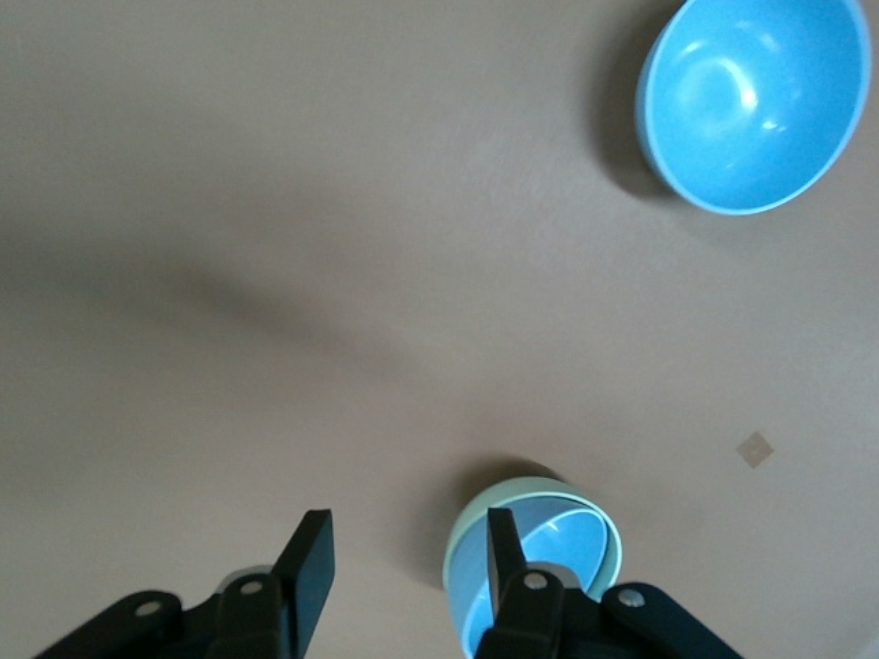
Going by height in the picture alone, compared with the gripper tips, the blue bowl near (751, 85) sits higher.
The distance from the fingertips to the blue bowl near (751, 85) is 34.8 cm.
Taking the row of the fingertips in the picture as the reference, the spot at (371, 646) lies below it.
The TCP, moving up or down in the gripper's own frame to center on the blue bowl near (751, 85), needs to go 20.5 cm up.
